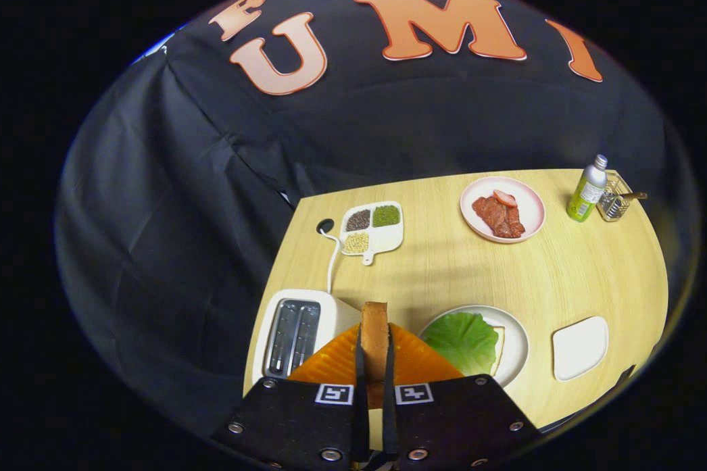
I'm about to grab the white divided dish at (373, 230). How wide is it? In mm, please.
Approx. 159 mm.
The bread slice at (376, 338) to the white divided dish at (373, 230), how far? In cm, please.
Approx. 43.5 cm.
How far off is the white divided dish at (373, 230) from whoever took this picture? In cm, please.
Approx. 53.6 cm.
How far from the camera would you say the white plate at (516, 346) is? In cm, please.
Approx. 26.4 cm.
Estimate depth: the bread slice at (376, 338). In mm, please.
Approx. 109 mm.
